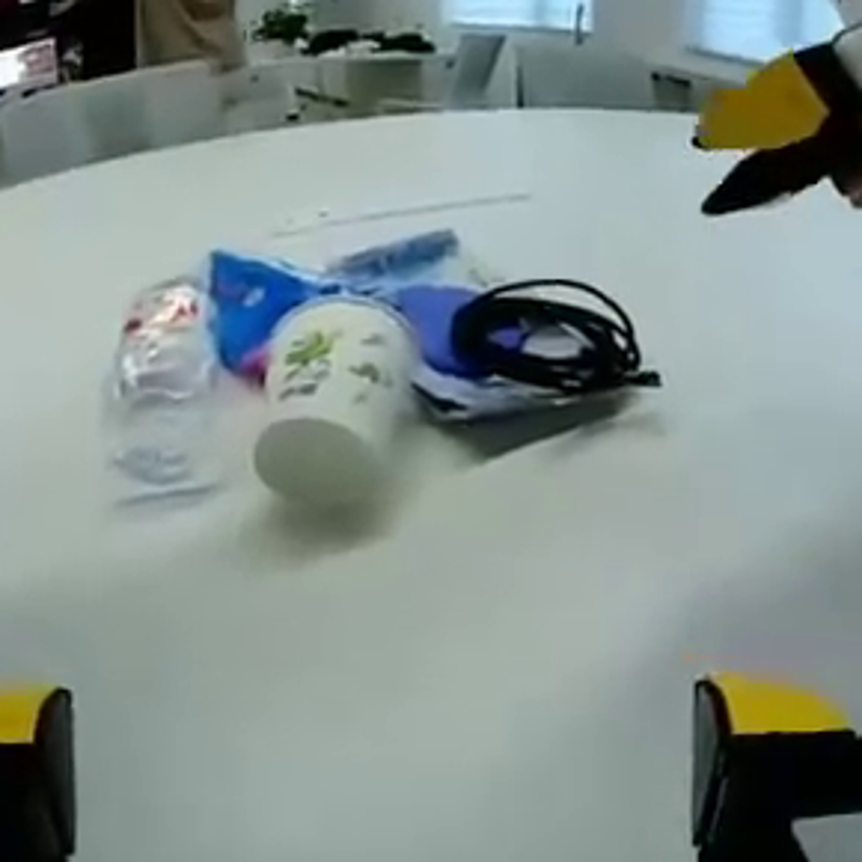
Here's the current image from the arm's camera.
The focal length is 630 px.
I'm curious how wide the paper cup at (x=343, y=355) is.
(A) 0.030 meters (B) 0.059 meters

B

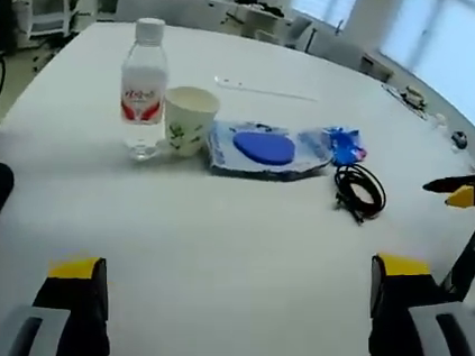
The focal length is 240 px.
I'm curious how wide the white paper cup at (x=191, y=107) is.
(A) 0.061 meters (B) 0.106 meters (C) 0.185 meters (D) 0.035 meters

A

